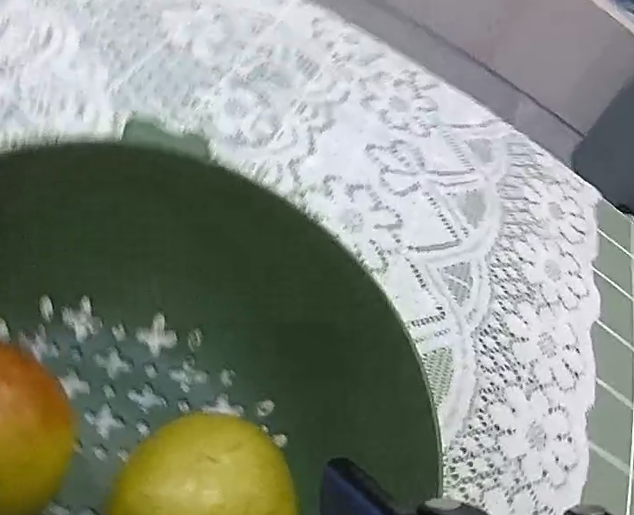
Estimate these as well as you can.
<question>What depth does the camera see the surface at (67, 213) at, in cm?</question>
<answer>23.0 centimetres</answer>
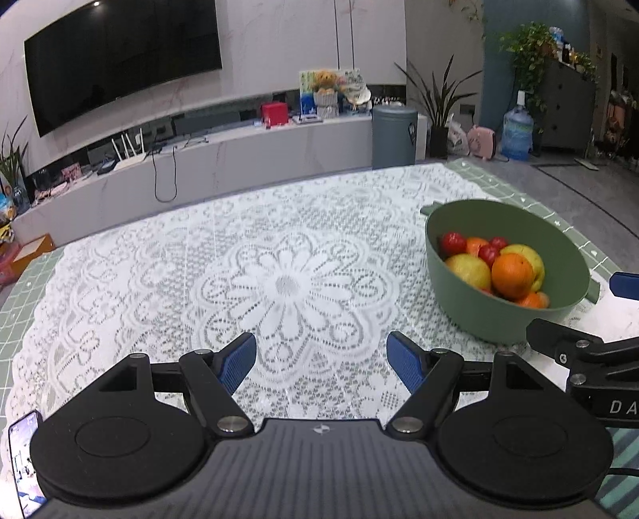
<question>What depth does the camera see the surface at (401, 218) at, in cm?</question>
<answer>46.1 centimetres</answer>
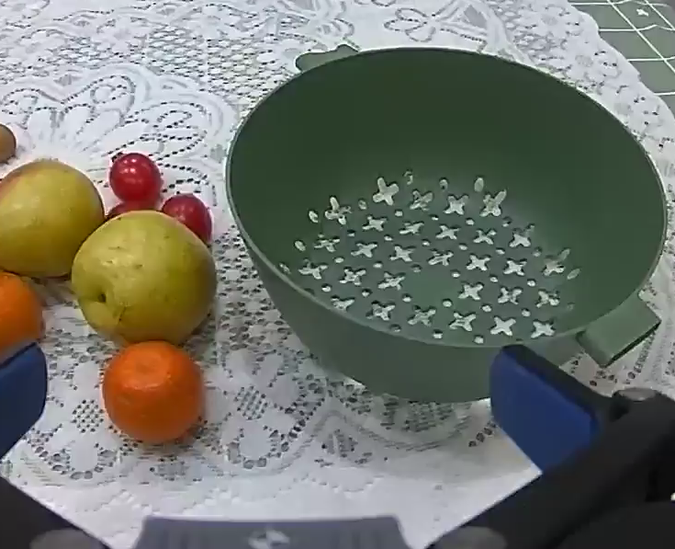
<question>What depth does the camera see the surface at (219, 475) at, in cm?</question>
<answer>28.5 centimetres</answer>
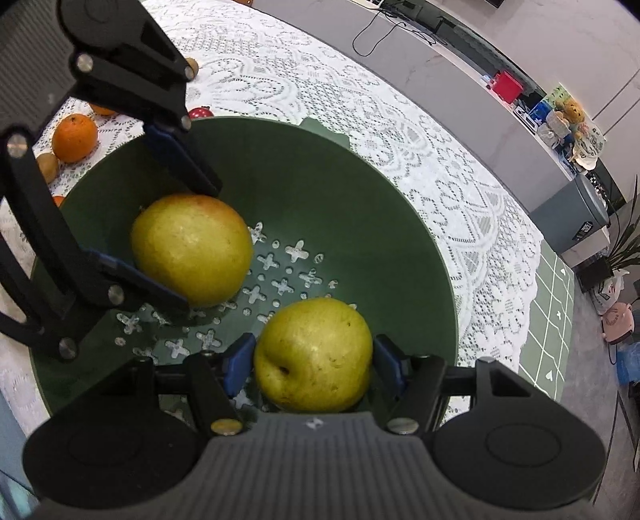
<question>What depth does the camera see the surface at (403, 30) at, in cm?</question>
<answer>104.3 centimetres</answer>
